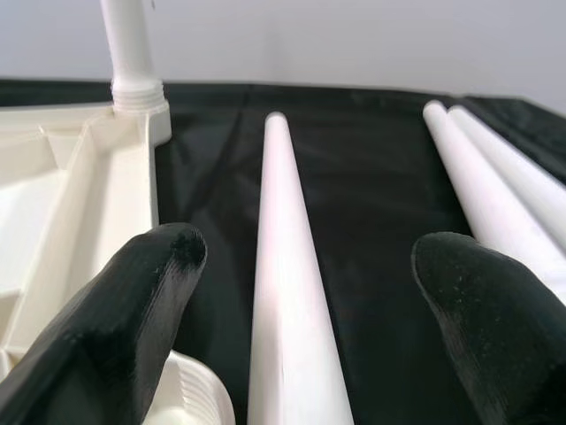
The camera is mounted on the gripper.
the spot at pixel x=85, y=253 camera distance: 24.3 centimeters
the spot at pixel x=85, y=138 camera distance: 32.9 centimeters
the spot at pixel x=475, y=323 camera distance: 7.2 centimeters
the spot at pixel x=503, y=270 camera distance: 7.2 centimeters
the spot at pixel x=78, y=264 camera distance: 23.0 centimeters
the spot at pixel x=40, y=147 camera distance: 32.8 centimeters
